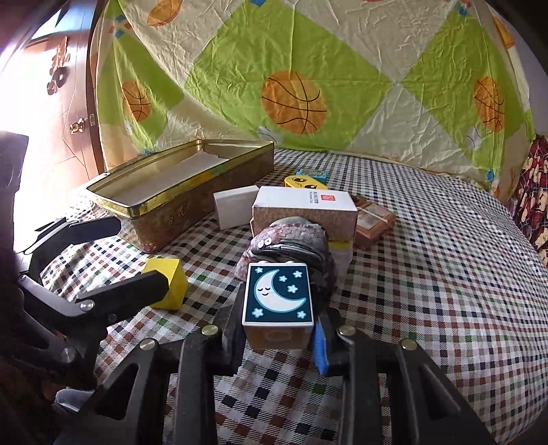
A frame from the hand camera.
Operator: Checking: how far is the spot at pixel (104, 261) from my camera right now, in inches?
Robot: approximately 6.6in
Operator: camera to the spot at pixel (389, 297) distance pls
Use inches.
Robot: approximately 5.6in
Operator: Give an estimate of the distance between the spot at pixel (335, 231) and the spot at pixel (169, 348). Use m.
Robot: approximately 0.128m
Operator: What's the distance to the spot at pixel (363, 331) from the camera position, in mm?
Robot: approximately 120mm
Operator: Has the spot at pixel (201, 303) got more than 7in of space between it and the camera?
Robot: no
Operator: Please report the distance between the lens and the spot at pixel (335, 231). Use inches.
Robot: approximately 5.9in
